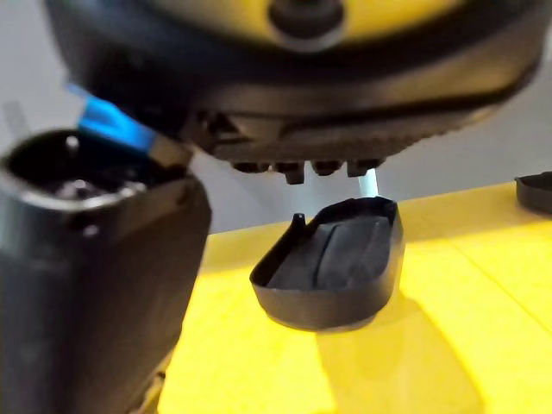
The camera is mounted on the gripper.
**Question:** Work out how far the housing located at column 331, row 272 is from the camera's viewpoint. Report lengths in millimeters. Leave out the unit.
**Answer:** 281

